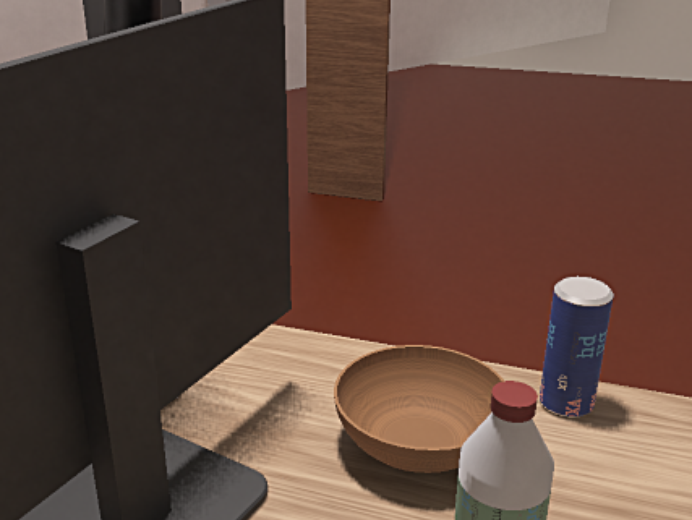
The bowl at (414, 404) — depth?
~86.4 cm
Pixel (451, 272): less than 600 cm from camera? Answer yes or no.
yes
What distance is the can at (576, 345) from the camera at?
~82.2 cm
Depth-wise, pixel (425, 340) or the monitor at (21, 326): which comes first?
the monitor at (21, 326)
